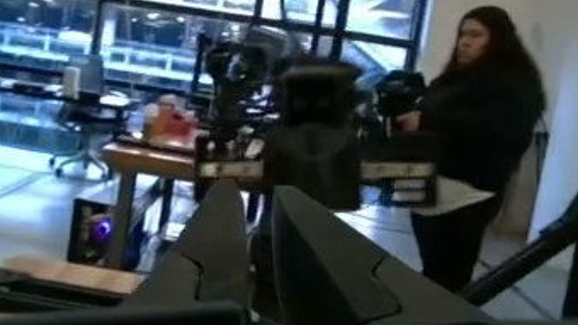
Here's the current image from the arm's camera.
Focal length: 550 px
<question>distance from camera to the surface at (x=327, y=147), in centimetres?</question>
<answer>39.8 cm</answer>
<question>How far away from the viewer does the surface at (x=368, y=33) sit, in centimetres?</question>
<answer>467.2 cm</answer>
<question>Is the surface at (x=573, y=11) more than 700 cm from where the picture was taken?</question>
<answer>no</answer>
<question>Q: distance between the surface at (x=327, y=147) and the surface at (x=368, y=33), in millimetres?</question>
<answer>4452 mm</answer>
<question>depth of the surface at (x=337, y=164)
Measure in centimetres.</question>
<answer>37.9 cm</answer>
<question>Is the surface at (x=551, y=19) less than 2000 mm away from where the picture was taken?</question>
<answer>no</answer>
